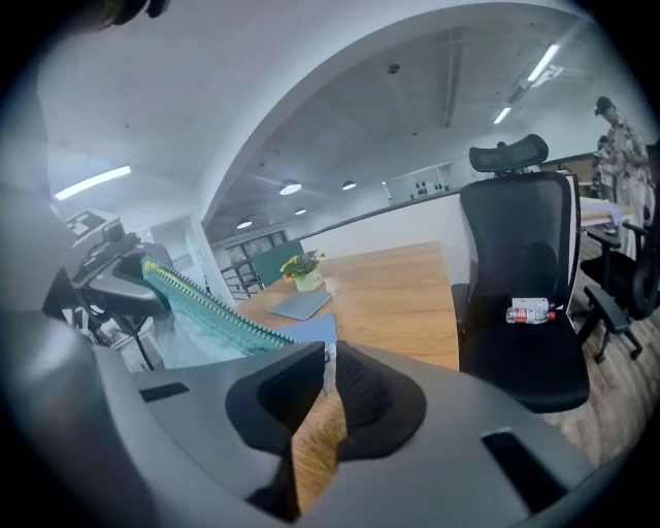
<question>Estimate, in the real 3D scene, the distance from pixel <360, 356> to pixel <308, 237>. Measure in meters. Return JSON.</question>
<answer>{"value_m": 1.19}</answer>
<question>Please determine whether pixel <308, 237> is closer to the camera than pixel <365, 229>. Return JSON.</question>
<answer>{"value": false}</answer>
<question>Pixel <232, 257>: less than 7 m from camera? Return JSON.</question>
<answer>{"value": true}</answer>
<question>Calculate the distance from pixel <365, 229> to pixel <355, 175>. Measure in meters. Return JSON.</question>
<answer>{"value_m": 4.95}</answer>
<question>Can you tell me whether pixel <360, 356> or pixel <355, 175> is closer to the camera? Return JSON.</question>
<answer>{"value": "pixel <360, 356>"}</answer>
<question>I'm checking: pixel <374, 138> further than 2.5 m from the camera? Return JSON.</question>
<answer>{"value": true}</answer>
